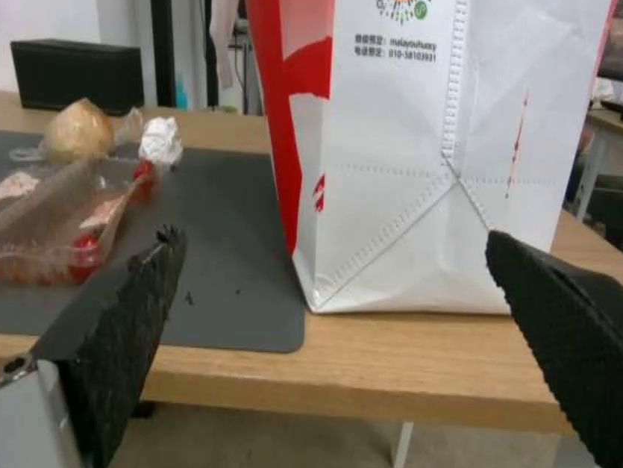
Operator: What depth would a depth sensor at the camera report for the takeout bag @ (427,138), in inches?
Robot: 10.7
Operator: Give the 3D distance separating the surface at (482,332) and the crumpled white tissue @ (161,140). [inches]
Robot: 18.1
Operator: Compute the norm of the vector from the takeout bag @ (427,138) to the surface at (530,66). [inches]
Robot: 3.1
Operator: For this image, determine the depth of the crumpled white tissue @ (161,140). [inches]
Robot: 21.0
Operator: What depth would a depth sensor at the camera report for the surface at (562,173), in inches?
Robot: 10.9
